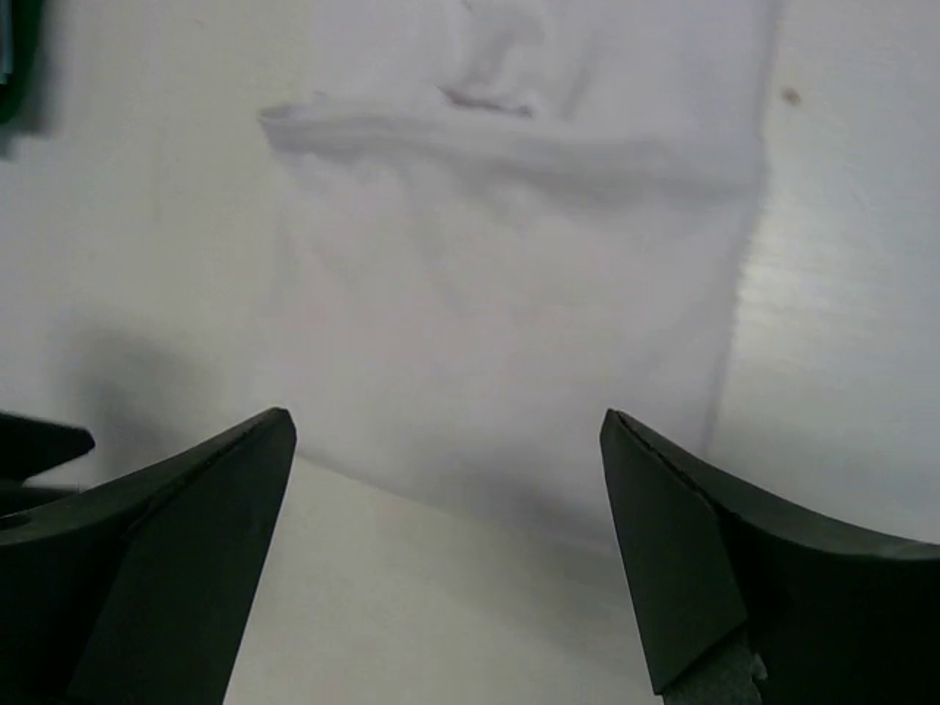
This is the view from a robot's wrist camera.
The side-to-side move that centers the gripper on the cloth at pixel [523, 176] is 3 centimeters to the right.
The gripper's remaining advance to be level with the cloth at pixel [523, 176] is 15 centimeters.
